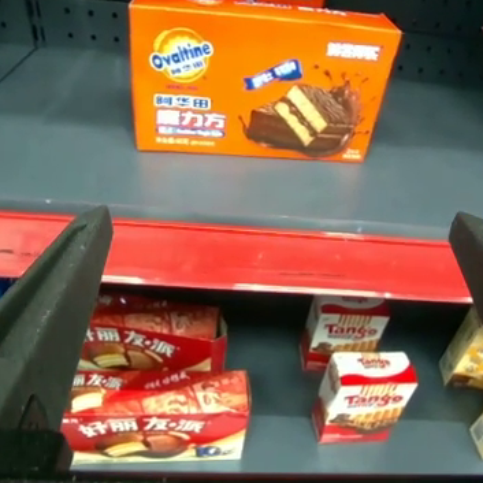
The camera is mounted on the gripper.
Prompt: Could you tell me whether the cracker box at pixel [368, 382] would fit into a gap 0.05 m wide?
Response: no

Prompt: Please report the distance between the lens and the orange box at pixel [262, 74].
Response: ~0.299 m

